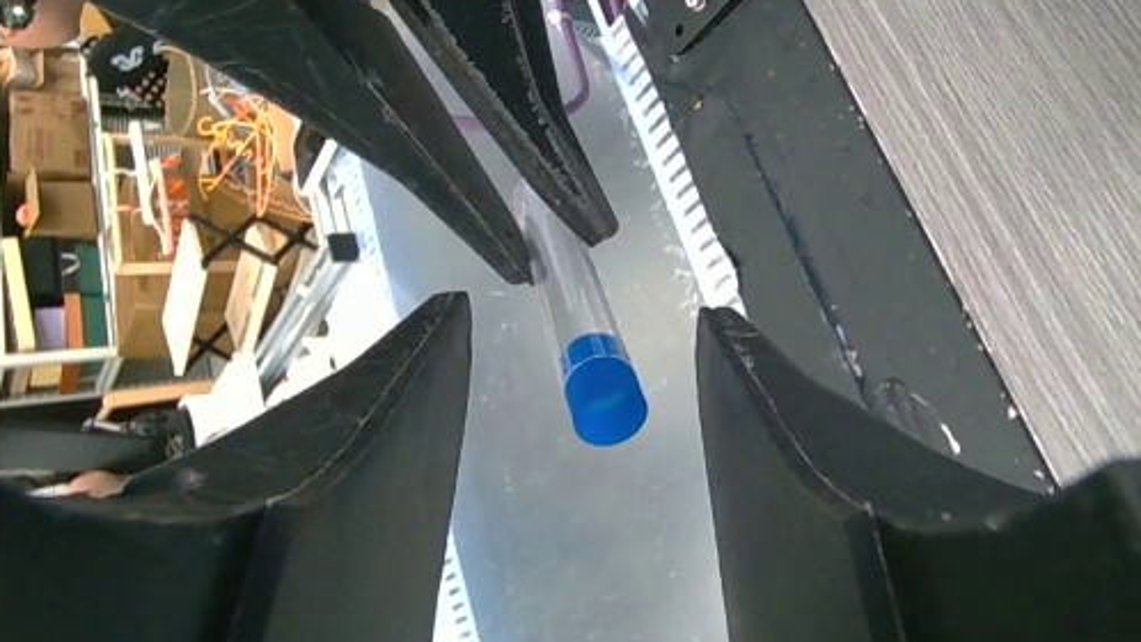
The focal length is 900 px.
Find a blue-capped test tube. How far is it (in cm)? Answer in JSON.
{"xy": [601, 388], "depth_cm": 14.4}
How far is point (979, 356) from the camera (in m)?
0.35
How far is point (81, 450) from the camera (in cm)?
243.6
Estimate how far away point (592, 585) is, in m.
0.55
